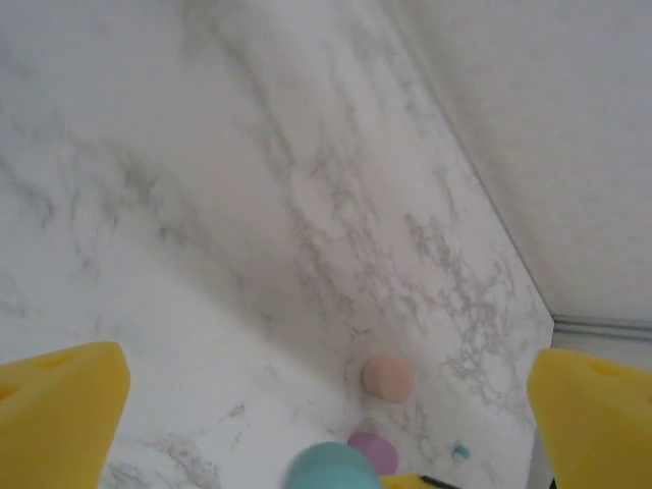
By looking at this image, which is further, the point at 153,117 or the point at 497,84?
the point at 497,84

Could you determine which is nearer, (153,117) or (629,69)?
(153,117)

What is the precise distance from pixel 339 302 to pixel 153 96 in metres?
0.228

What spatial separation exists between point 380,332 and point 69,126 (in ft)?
1.051

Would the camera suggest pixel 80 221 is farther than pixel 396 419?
No

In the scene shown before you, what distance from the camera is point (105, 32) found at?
236 millimetres

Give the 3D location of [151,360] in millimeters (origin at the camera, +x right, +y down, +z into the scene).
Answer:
(-109, 73, 249)

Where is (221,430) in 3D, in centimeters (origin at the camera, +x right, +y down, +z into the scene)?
(-7.3, 13.3, 28.1)

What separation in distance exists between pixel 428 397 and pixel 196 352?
315mm

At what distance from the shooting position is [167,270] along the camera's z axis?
25.8cm

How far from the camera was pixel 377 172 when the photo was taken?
41.9 cm

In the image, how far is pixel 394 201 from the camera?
0.439 meters

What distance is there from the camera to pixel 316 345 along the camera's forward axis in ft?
1.145

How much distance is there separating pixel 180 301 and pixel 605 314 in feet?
2.829

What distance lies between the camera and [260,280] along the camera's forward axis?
310mm

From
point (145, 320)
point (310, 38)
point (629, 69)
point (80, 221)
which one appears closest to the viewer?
point (80, 221)

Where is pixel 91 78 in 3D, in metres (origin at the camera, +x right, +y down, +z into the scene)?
(-0.136, -0.096, 0.230)

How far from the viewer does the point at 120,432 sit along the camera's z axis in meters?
0.235

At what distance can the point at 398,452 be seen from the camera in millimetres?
429

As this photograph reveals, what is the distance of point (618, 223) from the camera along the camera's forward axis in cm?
59.1

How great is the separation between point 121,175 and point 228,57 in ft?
0.409

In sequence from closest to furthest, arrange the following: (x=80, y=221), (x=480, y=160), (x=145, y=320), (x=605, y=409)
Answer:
(x=605, y=409)
(x=80, y=221)
(x=145, y=320)
(x=480, y=160)

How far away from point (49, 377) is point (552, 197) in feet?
2.217
